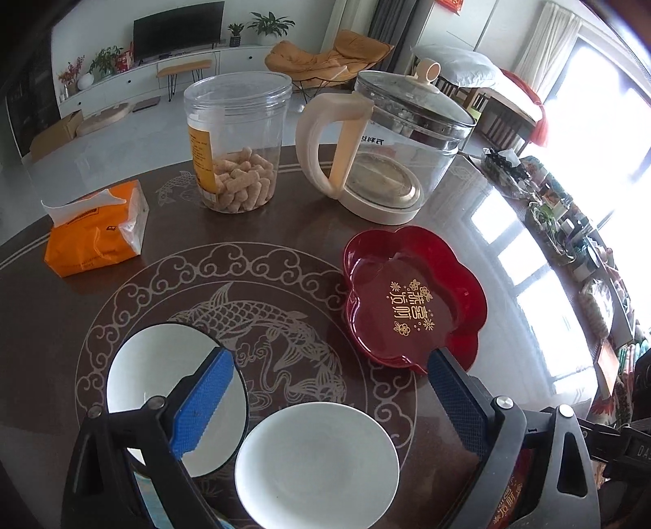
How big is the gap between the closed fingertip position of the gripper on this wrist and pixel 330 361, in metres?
0.106

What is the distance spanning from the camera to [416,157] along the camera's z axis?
258 millimetres

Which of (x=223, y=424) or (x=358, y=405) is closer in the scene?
(x=223, y=424)

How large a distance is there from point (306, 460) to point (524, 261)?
50.8 centimetres

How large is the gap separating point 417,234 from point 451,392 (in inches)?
9.07

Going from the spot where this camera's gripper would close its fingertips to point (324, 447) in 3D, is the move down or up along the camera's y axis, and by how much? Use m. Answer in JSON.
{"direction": "down", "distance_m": 0.094}

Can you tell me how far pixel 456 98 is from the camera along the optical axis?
1375 mm

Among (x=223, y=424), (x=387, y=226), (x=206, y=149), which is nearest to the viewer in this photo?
(x=223, y=424)

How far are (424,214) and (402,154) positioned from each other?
0.144 m

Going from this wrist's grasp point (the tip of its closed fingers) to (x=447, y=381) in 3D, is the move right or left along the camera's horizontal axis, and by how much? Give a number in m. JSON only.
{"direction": "right", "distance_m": 0.048}

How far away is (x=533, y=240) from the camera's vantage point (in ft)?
1.479

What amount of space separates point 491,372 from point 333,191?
1.031 feet

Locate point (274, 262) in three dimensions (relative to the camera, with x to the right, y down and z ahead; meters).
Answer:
(-0.061, -0.019, 0.269)

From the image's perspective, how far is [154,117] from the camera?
4.205 ft

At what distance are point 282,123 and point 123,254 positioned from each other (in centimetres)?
23.5

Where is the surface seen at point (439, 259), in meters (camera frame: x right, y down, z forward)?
(0.135, -0.026, 0.288)

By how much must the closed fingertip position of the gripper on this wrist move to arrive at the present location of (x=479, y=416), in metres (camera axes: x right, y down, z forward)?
(0.050, 0.010, -0.068)

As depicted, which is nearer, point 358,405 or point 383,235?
point 358,405

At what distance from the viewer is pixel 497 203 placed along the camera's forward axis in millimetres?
479

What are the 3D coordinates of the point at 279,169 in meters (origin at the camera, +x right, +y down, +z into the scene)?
(-0.076, -0.168, 0.352)

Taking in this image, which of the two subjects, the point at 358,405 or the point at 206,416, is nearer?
the point at 206,416

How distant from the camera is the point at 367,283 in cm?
27.3

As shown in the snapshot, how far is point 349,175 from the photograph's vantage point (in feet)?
0.986

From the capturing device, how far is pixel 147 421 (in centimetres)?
5.3

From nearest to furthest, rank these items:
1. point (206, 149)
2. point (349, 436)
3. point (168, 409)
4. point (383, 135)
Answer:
point (168, 409) < point (349, 436) < point (206, 149) < point (383, 135)

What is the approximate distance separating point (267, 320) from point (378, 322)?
0.112m

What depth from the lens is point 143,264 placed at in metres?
0.230
